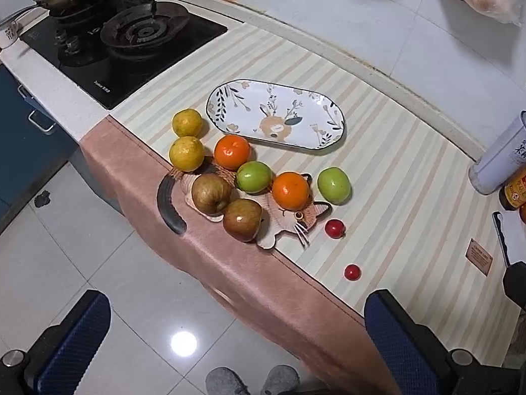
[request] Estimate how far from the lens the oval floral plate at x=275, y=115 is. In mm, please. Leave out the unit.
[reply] 614
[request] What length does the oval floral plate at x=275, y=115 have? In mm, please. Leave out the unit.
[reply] 287
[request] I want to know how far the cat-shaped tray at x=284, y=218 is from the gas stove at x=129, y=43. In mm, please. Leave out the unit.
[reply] 607
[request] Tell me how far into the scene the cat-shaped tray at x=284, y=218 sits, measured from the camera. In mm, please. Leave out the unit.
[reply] 521
